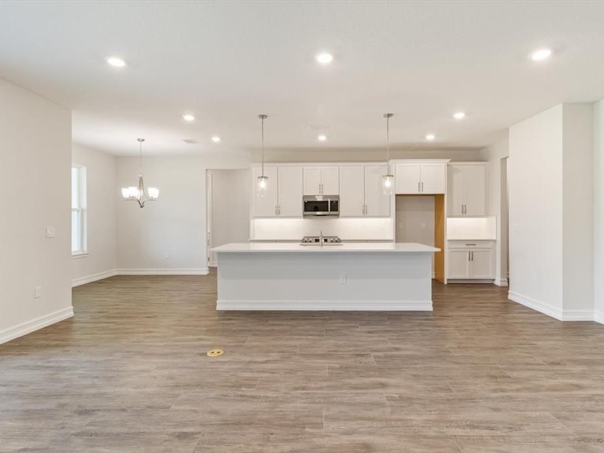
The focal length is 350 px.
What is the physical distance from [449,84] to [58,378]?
464 centimetres

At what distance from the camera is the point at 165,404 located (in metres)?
2.46

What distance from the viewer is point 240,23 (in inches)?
104

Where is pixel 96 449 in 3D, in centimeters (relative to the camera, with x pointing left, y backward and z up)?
(116, -199, -125)

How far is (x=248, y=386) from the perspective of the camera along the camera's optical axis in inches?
106

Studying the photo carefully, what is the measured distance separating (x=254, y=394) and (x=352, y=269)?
2715 millimetres

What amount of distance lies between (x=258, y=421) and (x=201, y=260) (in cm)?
649

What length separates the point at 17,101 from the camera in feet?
13.1

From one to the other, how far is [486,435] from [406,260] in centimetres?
300

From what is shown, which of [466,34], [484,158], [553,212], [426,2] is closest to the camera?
[426,2]

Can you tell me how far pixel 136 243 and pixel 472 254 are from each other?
7541 millimetres

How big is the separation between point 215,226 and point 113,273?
2718mm

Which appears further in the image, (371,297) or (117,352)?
(371,297)

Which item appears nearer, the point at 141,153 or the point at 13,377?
the point at 13,377

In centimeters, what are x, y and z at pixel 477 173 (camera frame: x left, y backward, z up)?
(-362, -712, 110)

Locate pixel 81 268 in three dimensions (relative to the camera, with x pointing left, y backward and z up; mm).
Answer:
(4500, -7236, -862)

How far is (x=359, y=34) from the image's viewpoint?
2.76 meters

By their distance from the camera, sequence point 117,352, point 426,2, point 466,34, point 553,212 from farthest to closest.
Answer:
point 553,212, point 117,352, point 466,34, point 426,2

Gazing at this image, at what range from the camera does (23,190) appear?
405 cm

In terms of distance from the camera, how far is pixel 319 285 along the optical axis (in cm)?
503

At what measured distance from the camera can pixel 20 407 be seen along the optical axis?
2450 mm

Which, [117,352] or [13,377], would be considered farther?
[117,352]

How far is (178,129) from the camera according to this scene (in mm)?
5801
